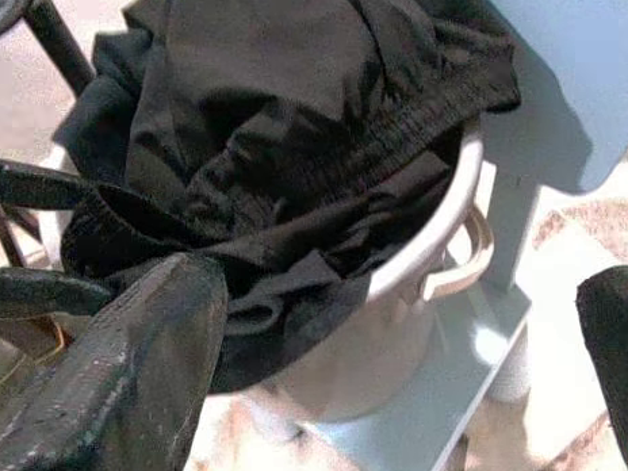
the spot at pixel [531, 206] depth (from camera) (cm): 51.1
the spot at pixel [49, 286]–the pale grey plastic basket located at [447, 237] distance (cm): 21.6
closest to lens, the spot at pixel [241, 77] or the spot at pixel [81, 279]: spot at pixel [81, 279]
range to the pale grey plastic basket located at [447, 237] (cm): 32.2
